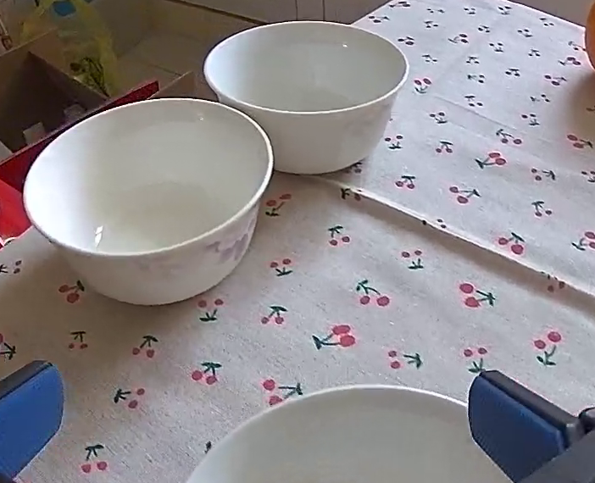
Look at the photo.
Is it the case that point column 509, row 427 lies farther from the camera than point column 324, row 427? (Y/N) N
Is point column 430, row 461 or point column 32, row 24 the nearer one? point column 430, row 461
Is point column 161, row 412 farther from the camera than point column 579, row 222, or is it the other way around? point column 579, row 222
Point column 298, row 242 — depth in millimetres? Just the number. 309
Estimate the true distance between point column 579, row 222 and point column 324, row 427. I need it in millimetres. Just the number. 200
